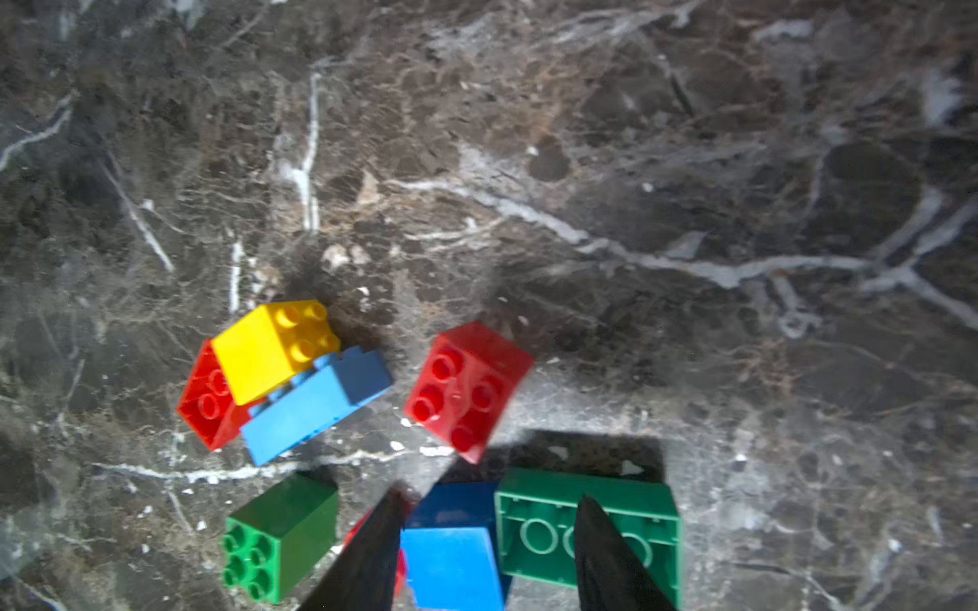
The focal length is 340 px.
width of the light blue brick at <318, 408>?
2.2 cm
Which is closest to the camera between the light blue brick at <318, 408> and the red brick at <206, 408>?
the light blue brick
The marble table at <635, 159> or the yellow brick at <265, 349>, which one's closer?
the marble table
